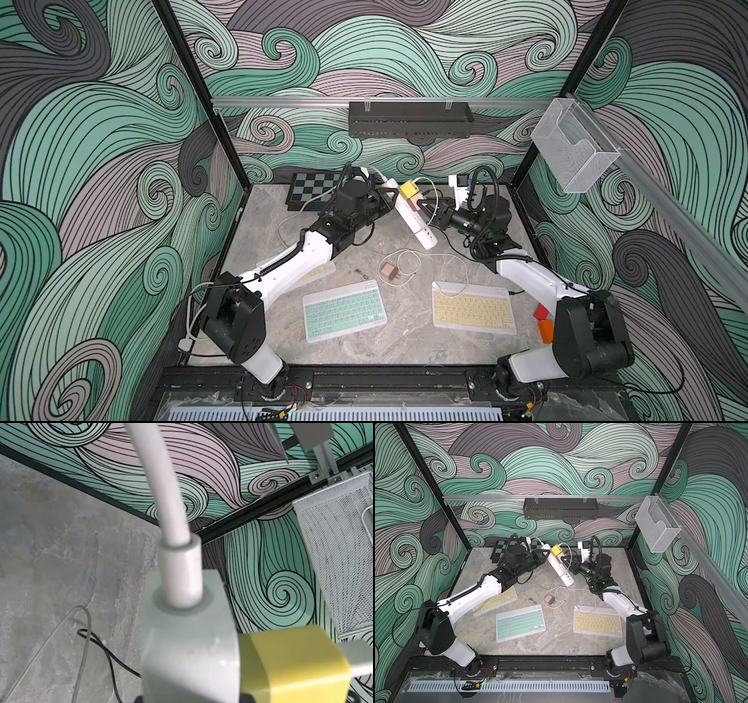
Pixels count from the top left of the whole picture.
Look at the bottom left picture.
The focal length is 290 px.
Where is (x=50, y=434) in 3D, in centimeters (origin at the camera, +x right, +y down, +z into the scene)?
(-21.4, -19.1, 44.2)

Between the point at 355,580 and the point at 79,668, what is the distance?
521 mm

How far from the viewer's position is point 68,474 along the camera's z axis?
1.705 feet

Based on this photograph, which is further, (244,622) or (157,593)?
(244,622)

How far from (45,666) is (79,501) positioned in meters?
0.26

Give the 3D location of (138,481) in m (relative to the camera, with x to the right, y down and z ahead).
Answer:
(-0.100, -0.159, 0.588)

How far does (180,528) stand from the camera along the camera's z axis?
6.7cm

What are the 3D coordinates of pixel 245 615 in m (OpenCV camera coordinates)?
(0.150, 0.122, 0.735)

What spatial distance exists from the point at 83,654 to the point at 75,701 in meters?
0.06

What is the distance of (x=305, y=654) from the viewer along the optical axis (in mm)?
116

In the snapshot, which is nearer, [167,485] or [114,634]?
[167,485]

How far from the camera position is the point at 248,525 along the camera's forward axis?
76.7 cm

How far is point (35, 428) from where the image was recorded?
428mm

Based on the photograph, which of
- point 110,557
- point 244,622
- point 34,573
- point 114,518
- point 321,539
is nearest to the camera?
point 34,573

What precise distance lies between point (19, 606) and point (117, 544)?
8.39 inches

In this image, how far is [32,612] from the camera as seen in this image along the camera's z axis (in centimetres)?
37.7

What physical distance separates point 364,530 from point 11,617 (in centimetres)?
62.5

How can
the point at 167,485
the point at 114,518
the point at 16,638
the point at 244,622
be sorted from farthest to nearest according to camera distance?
1. the point at 244,622
2. the point at 114,518
3. the point at 16,638
4. the point at 167,485

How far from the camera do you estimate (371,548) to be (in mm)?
562

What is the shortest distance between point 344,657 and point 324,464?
59.7 centimetres

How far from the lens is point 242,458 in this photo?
1.932 feet

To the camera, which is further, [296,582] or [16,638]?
[296,582]

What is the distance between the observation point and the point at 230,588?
2.525ft
